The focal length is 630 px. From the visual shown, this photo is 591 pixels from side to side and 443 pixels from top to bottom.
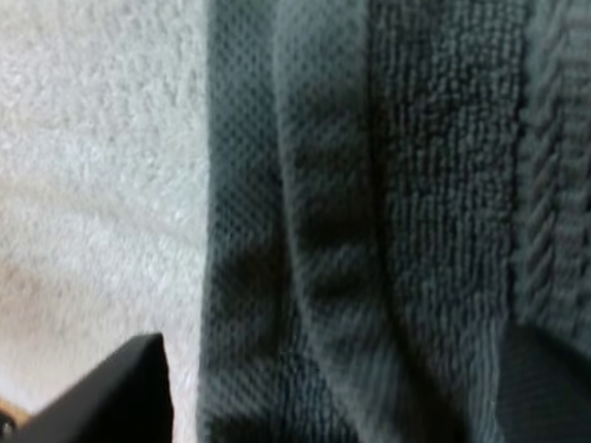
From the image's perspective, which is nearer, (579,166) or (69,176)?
(579,166)

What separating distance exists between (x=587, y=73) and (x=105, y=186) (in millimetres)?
163

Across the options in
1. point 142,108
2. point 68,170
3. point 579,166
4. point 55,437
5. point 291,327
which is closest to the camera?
point 55,437

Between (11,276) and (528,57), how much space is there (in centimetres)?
26.0

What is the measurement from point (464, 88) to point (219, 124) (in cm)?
6.7

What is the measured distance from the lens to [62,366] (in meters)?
0.308

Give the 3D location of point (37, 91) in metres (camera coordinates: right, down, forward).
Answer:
(-0.091, -0.046, 0.227)

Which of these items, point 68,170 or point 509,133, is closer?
point 509,133

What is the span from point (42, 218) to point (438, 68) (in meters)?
0.189

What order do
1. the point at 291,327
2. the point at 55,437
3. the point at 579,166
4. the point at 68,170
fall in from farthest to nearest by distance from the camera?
the point at 68,170 > the point at 291,327 > the point at 579,166 > the point at 55,437

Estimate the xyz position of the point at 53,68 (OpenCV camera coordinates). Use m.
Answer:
(-0.082, -0.052, 0.216)

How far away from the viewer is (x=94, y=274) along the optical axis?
25.5cm

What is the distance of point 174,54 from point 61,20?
0.163 feet

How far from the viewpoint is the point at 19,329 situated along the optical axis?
0.322m

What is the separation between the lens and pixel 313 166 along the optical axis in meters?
0.129

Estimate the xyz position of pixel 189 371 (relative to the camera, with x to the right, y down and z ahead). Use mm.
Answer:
(-40, 57, 241)

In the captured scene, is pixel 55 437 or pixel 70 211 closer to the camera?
pixel 55 437

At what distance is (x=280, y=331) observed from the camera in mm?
154

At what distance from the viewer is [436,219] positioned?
0.128 m

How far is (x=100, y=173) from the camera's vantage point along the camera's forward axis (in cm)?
22.4

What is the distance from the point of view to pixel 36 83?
0.225 m

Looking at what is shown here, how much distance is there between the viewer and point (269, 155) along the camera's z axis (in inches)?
6.24

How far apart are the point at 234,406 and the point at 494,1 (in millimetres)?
101
